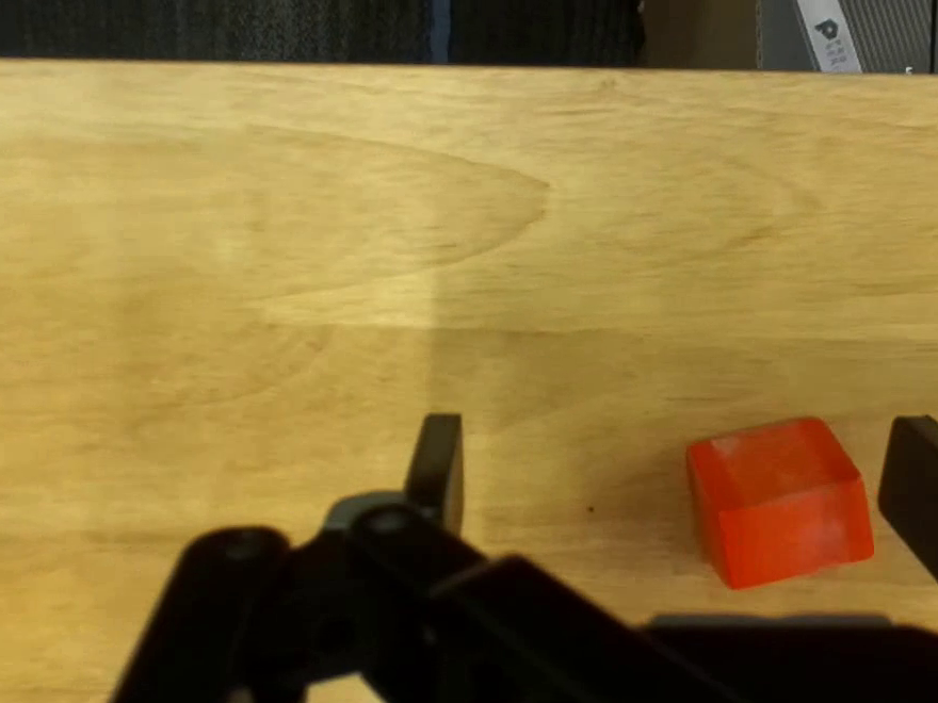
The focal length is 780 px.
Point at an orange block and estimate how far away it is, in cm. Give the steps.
Position in the image: (776, 486)
Edges: (762, 426), (797, 574)
Apparent size = √((797 - 762)² + (574 - 426)²) = 152 px
Physical size ≈ 4.2 cm
Distance from the camera = focal length × physical size / apparent size = 780 × 4.2 / 152 = 21.6 cm
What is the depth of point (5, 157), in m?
0.230
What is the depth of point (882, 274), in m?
0.221
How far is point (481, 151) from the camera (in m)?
0.219
